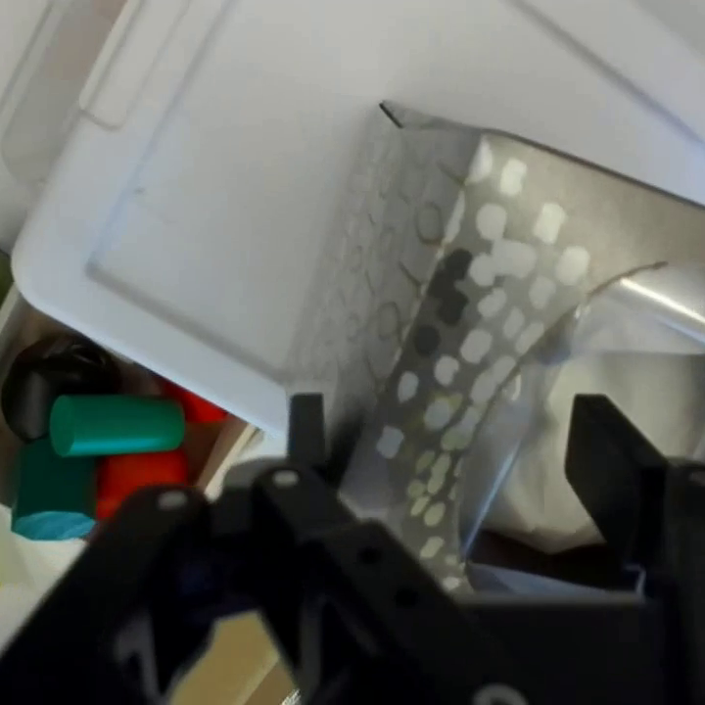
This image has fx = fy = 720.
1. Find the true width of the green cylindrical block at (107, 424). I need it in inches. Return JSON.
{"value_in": 1.1}
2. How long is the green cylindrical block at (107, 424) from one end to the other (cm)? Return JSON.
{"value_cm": 6.5}
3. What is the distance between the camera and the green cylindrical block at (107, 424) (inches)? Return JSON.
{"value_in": 13.6}
